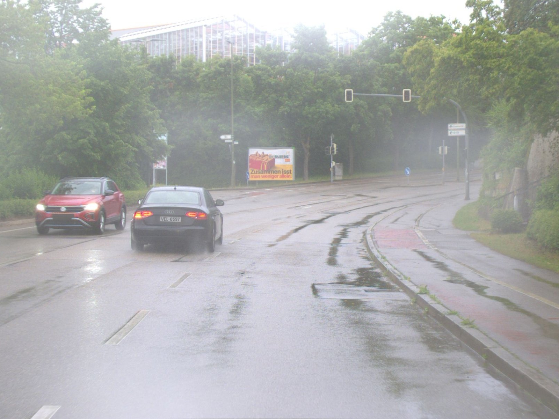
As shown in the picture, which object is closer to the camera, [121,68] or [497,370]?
[497,370]

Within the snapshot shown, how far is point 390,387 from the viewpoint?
8.93 meters

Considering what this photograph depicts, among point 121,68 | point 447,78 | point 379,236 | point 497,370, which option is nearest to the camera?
point 497,370

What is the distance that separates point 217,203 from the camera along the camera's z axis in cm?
2462

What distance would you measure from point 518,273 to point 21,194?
2542 centimetres

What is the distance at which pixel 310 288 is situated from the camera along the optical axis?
17.0m

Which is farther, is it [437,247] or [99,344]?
[437,247]

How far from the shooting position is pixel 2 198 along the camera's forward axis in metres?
39.7

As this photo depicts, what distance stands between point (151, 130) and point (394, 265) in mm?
31514

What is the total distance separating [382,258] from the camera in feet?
79.6

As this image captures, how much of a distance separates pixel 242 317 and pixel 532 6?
13149 mm

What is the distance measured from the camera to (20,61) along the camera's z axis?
3989 cm

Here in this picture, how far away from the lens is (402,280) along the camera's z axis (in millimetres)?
18769

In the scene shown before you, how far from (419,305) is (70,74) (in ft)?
92.0

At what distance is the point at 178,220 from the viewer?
24.2m

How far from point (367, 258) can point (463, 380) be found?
47.8ft

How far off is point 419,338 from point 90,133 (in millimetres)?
37819

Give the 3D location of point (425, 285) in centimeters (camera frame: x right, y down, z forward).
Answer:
(202, 104, 1665)

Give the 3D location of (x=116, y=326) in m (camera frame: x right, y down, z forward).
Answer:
(-1.64, 1.17, 12.06)

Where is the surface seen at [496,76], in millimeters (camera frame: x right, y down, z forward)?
(3838, -2330, 21248)

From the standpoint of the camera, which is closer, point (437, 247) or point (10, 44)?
point (437, 247)

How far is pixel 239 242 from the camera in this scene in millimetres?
28419

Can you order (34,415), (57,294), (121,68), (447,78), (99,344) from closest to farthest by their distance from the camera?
1. (34,415)
2. (99,344)
3. (57,294)
4. (447,78)
5. (121,68)
